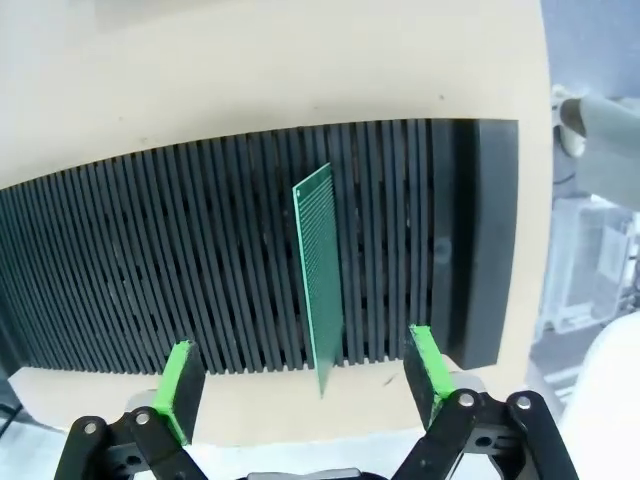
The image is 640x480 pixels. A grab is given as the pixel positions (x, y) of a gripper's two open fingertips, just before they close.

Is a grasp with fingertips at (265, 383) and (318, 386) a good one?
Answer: No

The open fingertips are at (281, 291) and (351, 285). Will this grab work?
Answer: Yes

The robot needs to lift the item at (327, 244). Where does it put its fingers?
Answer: [[289, 295], [344, 290]]

